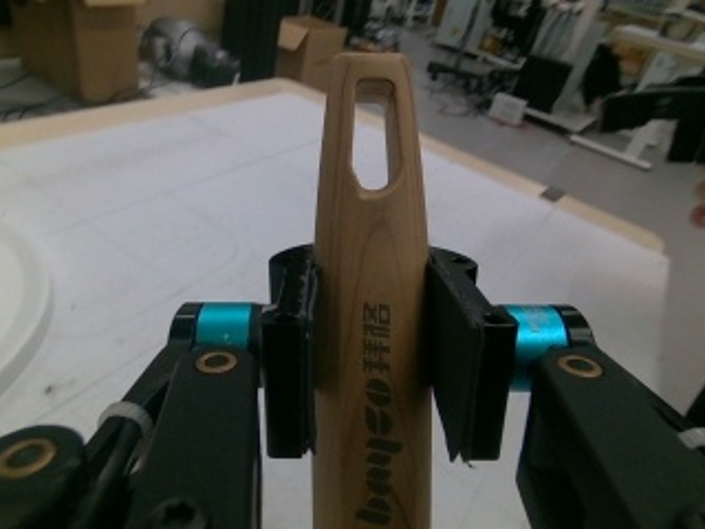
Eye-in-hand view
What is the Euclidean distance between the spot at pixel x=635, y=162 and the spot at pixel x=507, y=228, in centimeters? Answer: roughly 309cm
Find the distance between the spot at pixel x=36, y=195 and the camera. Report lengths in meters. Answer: roughly 0.34m
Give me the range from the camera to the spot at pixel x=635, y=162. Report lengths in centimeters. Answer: roughly 305cm
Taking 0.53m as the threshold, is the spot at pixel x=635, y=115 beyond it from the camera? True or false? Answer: false
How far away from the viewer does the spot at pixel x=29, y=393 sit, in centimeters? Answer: roughly 21cm
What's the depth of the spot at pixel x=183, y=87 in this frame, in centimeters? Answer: roughly 236cm
